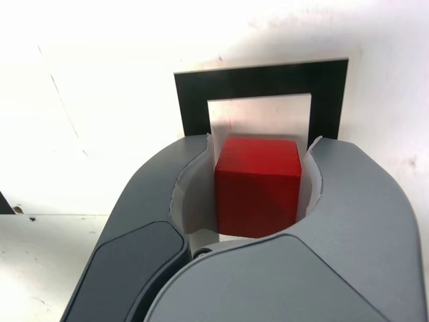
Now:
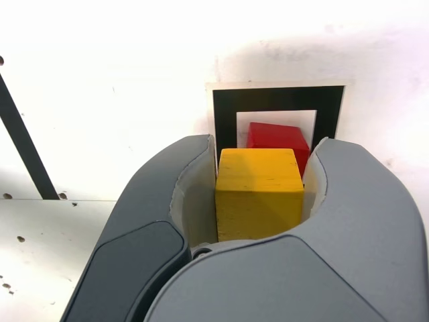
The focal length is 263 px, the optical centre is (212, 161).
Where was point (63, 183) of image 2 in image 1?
[15, 195]
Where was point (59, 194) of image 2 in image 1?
[13, 208]
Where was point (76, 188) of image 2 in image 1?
[31, 200]
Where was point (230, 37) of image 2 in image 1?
[190, 0]
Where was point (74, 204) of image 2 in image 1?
[32, 219]
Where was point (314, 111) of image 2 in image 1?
[309, 97]
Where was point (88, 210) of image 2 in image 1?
[48, 226]
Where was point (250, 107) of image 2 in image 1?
[224, 94]
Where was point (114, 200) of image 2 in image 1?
[75, 214]
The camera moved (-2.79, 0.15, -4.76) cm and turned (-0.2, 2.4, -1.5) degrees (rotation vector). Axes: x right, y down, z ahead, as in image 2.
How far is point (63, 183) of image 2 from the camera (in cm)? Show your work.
Match in image 1: (15, 195)
Lens distortion: small
With the camera's turn undone = (15, 195) rotated by (0.2, -2.4, 1.5) degrees = (-4, 190)
Shift in x = -4 - 63 = -67 px
Pixels from centre = -4 - 212 = -216 px
Depth = (focal length · move right - pixels from centre · move ahead) / shift = (263 · (-2.79) - (-216) · (-4.76)) / (-67) = (-733.77 - 1028.16) / (-67) = -1761.93 / (-67) = 26.3 cm
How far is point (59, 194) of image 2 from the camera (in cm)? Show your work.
Match in image 1: (13, 208)
Lens distortion: small
With the camera's turn undone = (13, 208) rotated by (0.2, -2.4, 1.5) degrees = (-6, 203)
Shift in x = -6 - 59 = -65 px
Pixels from centre = -6 - 212 = -218 px
Depth = (focal length · move right - pixels from centre · move ahead) / shift = (263 · (-2.79) - (-218) · (-4.76)) / (-65) = (-733.77 - 1037.68) / (-65) = -1771.45 / (-65) = 27.3 cm
